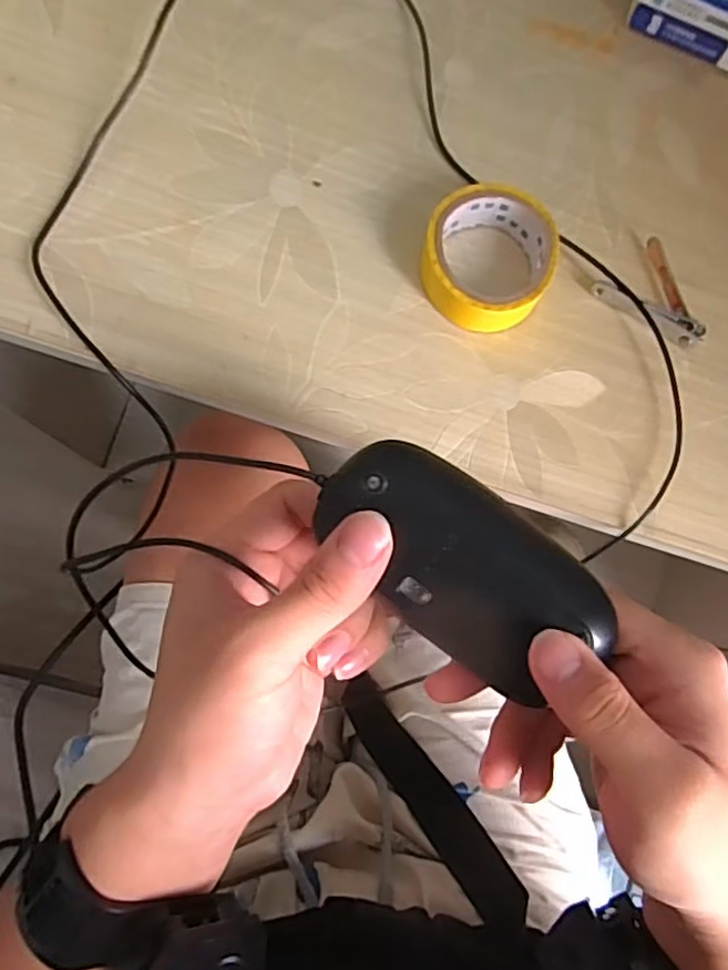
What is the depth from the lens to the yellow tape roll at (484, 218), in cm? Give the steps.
Edges: (490, 183), (490, 335)
Actual size parallel to the image plane ≈ 7.0 cm
Size in pixels = 335 - 183 = 152 px
Focal length ≈ 670 px
Depth = focal length × actual size / size in pixels = 670 × 7.0 / 152 = 30.9 cm
